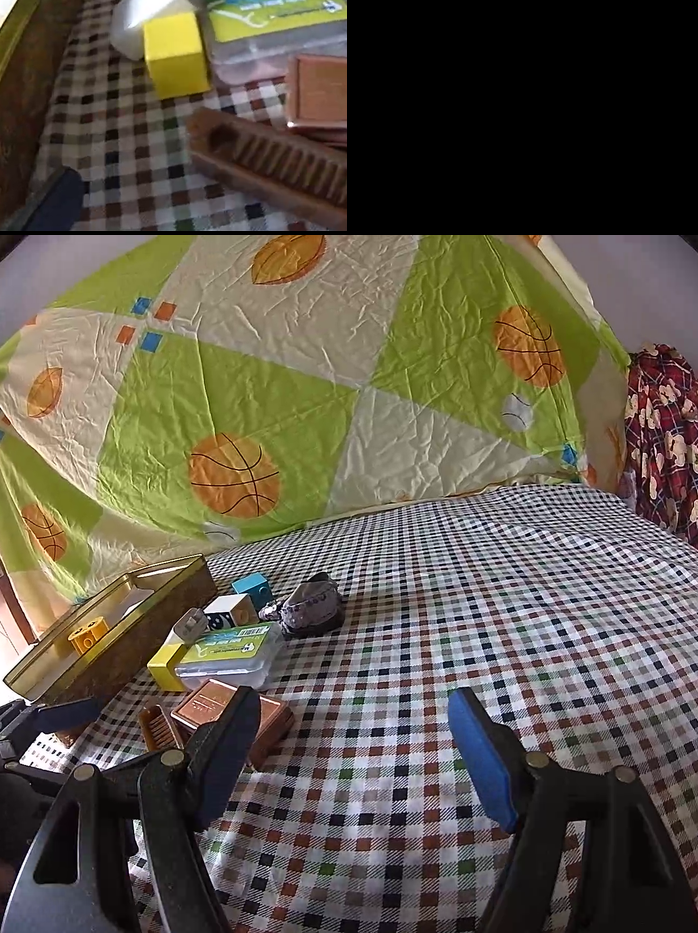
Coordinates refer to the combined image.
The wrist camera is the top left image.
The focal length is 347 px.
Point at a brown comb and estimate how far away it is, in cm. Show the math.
Position in the image: (280, 171)
Endpoints: (278, 208), (304, 137)
Apparent span = √((304 - 278)² + (208 - 137)²) = 76 px
Physical span ≈ 2.8 cm
Depth = focal length · physical span / apparent span = 347 · 2.8 / 76 = 12.8 cm
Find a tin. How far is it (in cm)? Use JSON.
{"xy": [19, 92], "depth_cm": 13.6}
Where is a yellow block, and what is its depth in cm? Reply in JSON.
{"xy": [175, 55], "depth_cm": 14.6}
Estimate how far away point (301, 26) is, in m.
0.158
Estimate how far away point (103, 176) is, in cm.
13.5
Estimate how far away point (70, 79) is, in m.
0.176
